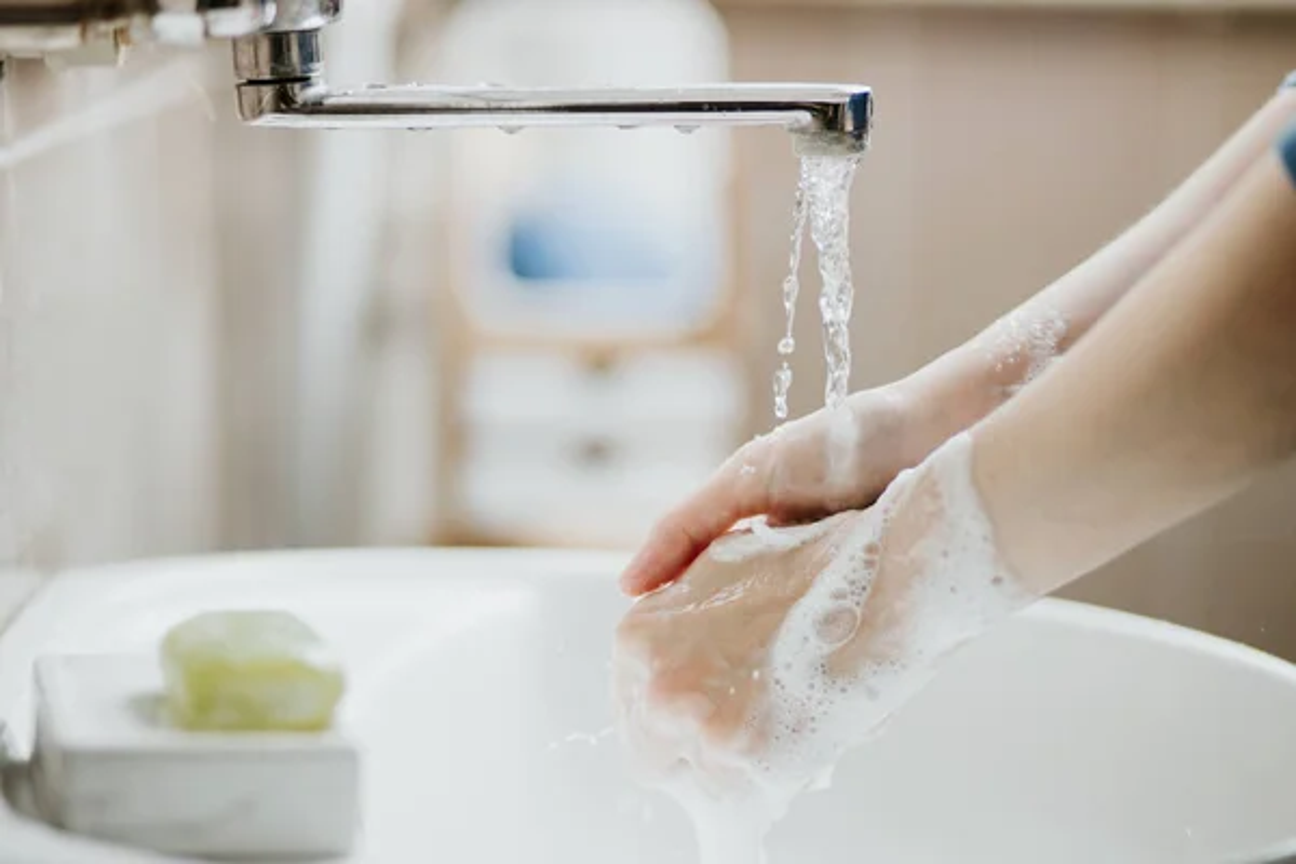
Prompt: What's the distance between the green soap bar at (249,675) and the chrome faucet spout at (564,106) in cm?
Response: 21.8 cm.

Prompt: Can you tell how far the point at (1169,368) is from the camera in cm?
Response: 86.9 cm.

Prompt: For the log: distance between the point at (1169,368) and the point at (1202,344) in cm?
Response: 1.3 cm.

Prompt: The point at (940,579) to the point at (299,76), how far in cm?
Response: 26.6 cm.

